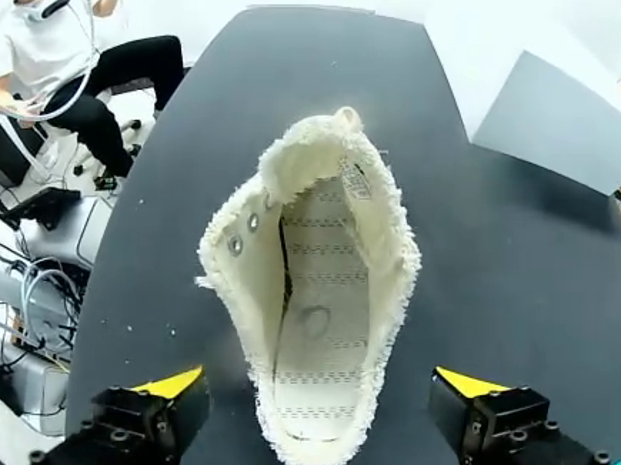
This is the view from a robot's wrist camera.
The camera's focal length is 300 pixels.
> What's the distance between the shoe at (x=313, y=301) and the surface at (x=166, y=188)? Report lengths in m. No need to be exact.
0.18 m
> Less than 0.1 m between the lens and the shoe at (x=313, y=301)?
no
> Which sits in front relative to the camera, the surface at (x=166, y=188) or the surface at (x=471, y=276)?
the surface at (x=471, y=276)
